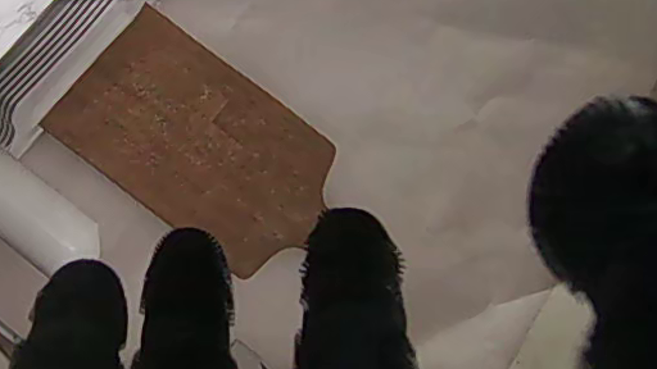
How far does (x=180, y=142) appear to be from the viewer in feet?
2.149

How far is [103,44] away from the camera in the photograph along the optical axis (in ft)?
2.107

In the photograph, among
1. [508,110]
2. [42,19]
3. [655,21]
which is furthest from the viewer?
[655,21]

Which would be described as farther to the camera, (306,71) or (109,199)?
(306,71)

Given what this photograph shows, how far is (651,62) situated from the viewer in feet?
2.731

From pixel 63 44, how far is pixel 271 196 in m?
0.246

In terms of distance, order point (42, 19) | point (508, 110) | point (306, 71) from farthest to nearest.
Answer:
1. point (508, 110)
2. point (306, 71)
3. point (42, 19)

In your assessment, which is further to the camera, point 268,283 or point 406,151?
point 406,151

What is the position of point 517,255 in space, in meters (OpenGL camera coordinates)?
(0.173, -0.064, -0.735)

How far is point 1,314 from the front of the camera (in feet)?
1.924

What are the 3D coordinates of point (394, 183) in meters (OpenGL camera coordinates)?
(0.059, 0.003, -0.713)

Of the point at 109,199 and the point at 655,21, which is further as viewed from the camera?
the point at 655,21

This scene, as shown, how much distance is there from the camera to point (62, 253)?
59.9cm

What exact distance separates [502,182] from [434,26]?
0.172 m

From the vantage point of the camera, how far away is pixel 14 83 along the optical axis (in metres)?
0.604

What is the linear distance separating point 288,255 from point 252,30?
22.5cm

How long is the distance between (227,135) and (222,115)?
20 mm

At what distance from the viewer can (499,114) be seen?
76.1 cm

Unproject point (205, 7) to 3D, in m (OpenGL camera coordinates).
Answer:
(-0.123, 0.179, -0.687)

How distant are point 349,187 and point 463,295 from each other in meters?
0.142

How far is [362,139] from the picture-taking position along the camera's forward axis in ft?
2.335

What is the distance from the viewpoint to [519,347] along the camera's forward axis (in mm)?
718

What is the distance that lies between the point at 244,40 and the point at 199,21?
49mm
